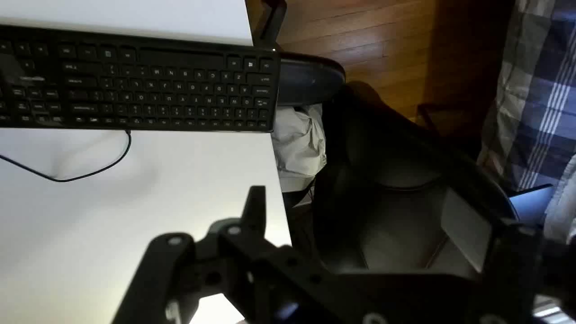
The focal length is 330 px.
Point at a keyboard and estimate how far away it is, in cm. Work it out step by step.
Position in the image: (87, 80)
Endpoints: (137, 129), (140, 37)
Size in the image = √((140 − 137)² + (129 − 37)²) = 92 px
Actual size ≈ 13.4 cm
Distance = focal length × actual size ÷ size in the image = 330 × 13.4 ÷ 92 = 48.1 cm
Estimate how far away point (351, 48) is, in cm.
134.3
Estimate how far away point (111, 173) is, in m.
0.560
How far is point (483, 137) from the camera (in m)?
1.222
